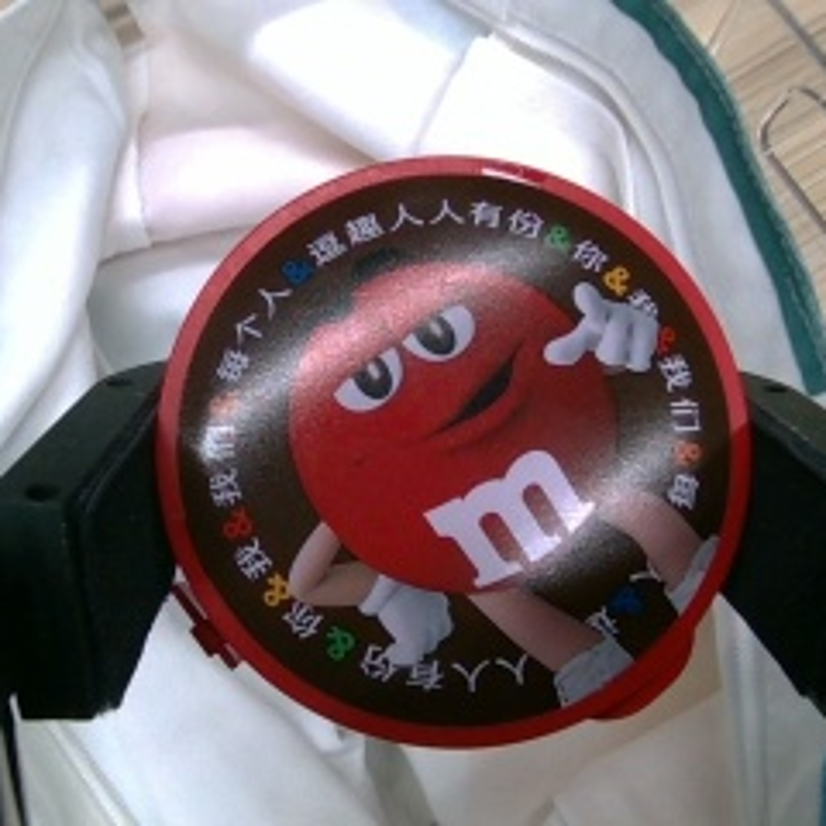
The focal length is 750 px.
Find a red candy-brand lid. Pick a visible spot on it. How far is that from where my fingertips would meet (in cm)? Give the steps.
Where the fingertips would meet: pixel (455, 426), depth ≈ 11.2 cm
Red candy-brand lid: pixel (452, 445), depth ≈ 8.4 cm
Forward = object depth - fingertip depth = 8.4 - 11.2 = -2.8 cm
Right of the fingertips ≈ -0.3 cm
Down from the fingertips ≈ 0.2 cm
Distance = √(forward² + right² + down²) = √((-2.8)² + (-0.3)² + 0.2²) = 2.8 cm
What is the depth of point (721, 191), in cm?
18.7
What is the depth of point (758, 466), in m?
0.088
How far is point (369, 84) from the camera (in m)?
0.232
